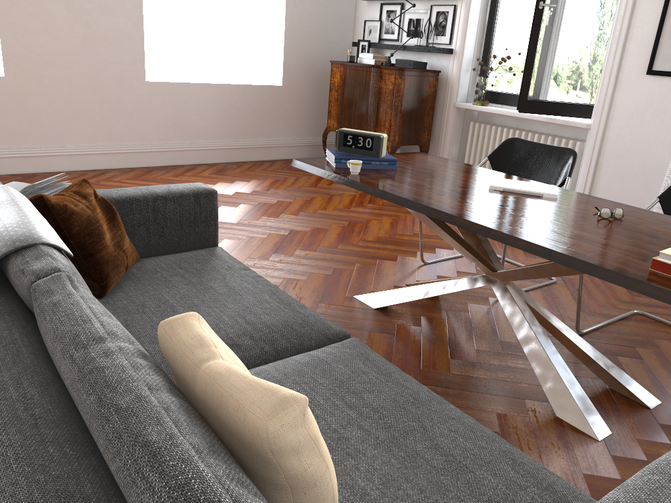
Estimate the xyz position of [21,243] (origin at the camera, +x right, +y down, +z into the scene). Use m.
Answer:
(-0.86, -0.06, 1.59)

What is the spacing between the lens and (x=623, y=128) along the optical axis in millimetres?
4772

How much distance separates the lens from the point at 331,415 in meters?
1.62

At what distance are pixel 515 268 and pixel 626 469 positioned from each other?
0.93 m

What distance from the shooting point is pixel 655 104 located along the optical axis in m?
4.55

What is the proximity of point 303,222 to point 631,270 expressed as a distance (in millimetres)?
3123

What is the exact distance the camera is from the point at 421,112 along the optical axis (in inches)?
243

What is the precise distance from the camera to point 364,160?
3097 mm

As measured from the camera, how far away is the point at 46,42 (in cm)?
530

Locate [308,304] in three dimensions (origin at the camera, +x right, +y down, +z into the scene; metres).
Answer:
(-0.15, 0.23, 3.23)

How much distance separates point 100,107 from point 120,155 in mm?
506

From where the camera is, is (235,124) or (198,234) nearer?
(198,234)

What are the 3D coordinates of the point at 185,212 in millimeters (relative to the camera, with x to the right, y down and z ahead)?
(-724, -250, 2808)

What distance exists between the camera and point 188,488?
2.58 ft

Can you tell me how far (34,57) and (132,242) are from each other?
3.62 metres

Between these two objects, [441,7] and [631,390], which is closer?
[631,390]

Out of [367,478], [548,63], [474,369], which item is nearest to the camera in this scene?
[367,478]

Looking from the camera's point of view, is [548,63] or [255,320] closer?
[255,320]

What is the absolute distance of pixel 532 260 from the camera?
14.0 ft

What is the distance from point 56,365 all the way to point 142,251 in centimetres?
161

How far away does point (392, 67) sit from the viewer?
5.88 metres

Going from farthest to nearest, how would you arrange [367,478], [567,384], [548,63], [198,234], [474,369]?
[548,63]
[198,234]
[474,369]
[567,384]
[367,478]

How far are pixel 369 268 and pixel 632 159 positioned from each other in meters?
2.55
